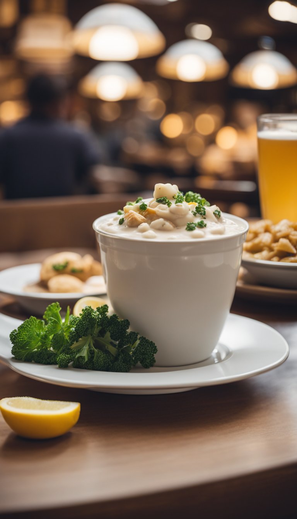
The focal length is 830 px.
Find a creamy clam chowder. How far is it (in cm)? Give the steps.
Position in the image: (169, 217)
Opposite edges: (99, 225), (238, 226)
Span in pixels = √((238 − 99)² + (226 − 225)²) = 139 px
Physical span ≈ 9.6 cm
Depth = focal length × physical span / span in pixels = 830 × 9.6 / 139 = 57.3 cm
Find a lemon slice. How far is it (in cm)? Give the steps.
Position in the image: (87, 303)
Opposite edges: (73, 309), (105, 299)
Span in pixels = √((105 − 73)² + (309 − 299)²) = 34 px
Physical span ≈ 2.6 cm
Depth = focal length × physical span / span in pixels = 830 × 2.6 / 34 = 63.5 cm
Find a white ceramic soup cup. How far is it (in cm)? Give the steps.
Position in the image: (173, 288)
Opposite edges: (93, 228), (226, 317)
Span in pixels = √((226 − 93)² + (317 − 228)²) = 160 px
Physical span ≈ 10.8 cm
Depth = focal length × physical span / span in pixels = 830 × 10.8 / 160 = 56.0 cm
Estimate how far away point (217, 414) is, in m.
0.524
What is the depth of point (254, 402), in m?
0.542
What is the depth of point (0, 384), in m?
0.559
